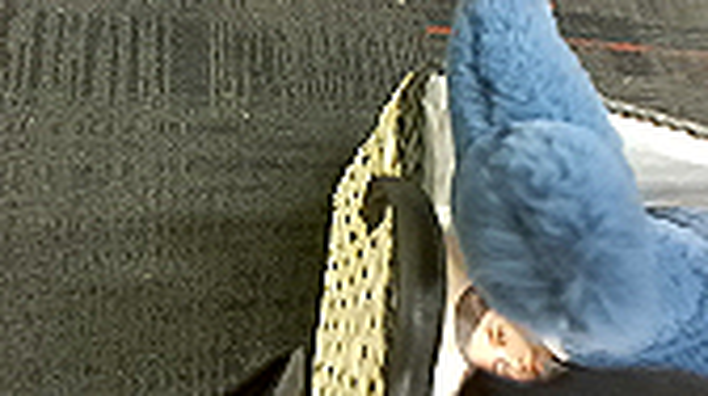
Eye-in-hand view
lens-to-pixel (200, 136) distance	331 mm
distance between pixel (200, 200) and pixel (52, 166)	112 mm
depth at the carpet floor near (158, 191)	307 mm
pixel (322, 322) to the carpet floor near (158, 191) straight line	171 mm
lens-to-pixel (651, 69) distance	534 mm
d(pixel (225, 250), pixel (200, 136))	104 mm
